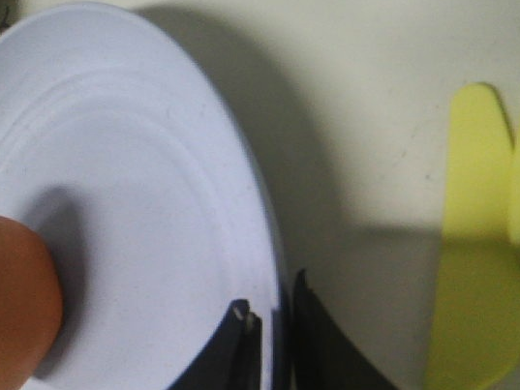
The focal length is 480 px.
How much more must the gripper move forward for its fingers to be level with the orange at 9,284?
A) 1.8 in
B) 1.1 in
A)
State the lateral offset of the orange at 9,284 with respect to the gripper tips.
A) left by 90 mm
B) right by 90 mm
A)
